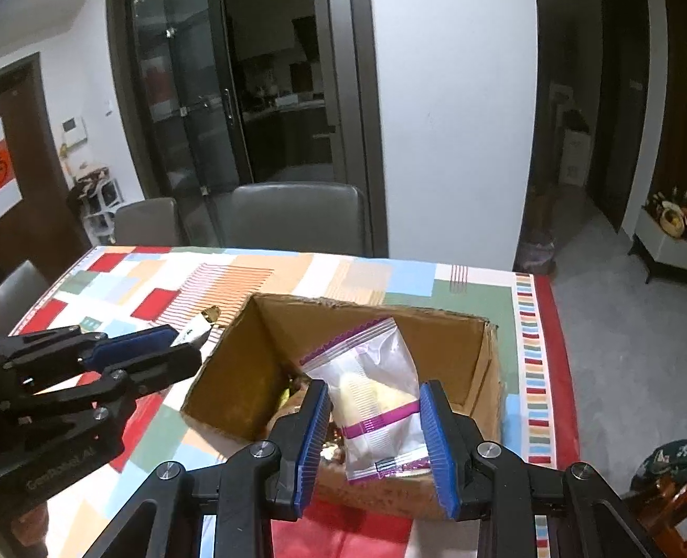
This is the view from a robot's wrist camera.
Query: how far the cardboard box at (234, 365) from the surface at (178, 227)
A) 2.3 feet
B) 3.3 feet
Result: A
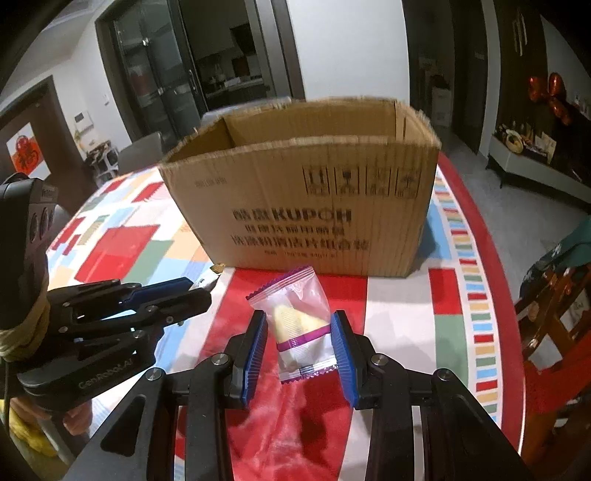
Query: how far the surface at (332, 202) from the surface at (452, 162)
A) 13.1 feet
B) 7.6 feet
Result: B
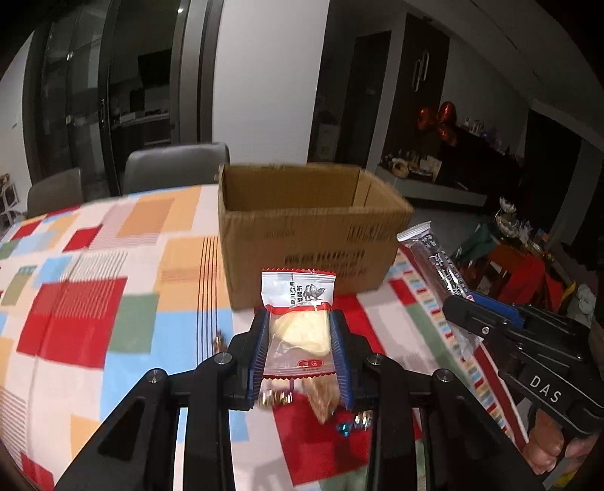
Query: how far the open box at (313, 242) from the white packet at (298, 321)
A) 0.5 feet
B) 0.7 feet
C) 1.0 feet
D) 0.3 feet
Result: A
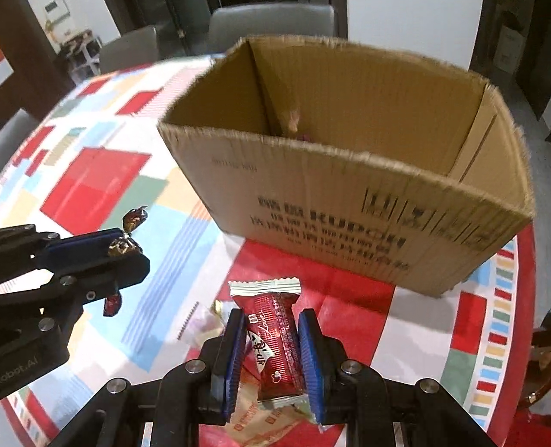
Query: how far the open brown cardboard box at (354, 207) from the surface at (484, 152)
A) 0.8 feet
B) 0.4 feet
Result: B
